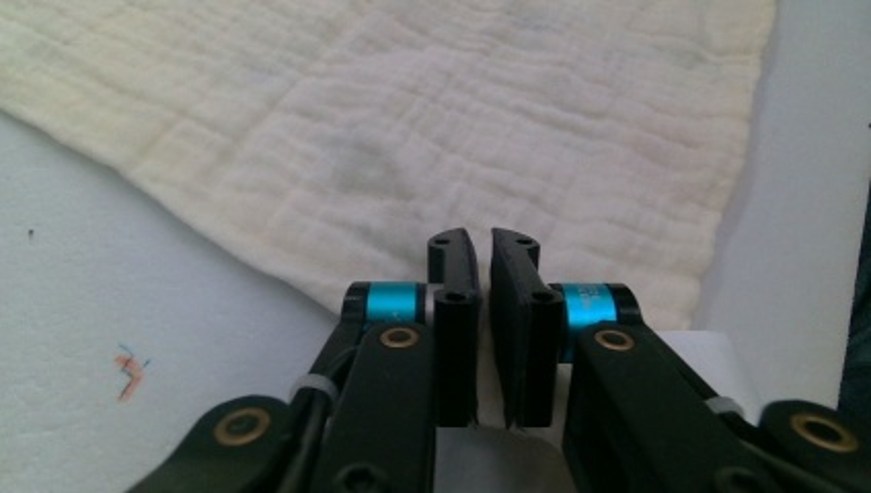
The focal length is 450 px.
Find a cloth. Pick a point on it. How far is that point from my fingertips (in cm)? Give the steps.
Where the fingertips would meet: pixel (476, 271), depth ≈ 11.2 cm
Cloth: pixel (337, 128), depth ≈ 14.1 cm
Ahead = object depth - fingertip depth = 14.1 - 11.2 = 2.9 cm
Right of the fingertips ≈ -4.1 cm
Down from the fingertips ≈ -4.4 cm
Distance = √(ahead² + right² + down²) = √(2.9² + (-4.1)² + (-4.4)²) = 6.7 cm
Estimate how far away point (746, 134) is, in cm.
14.4
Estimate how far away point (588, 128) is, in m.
0.143
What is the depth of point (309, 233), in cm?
12.2
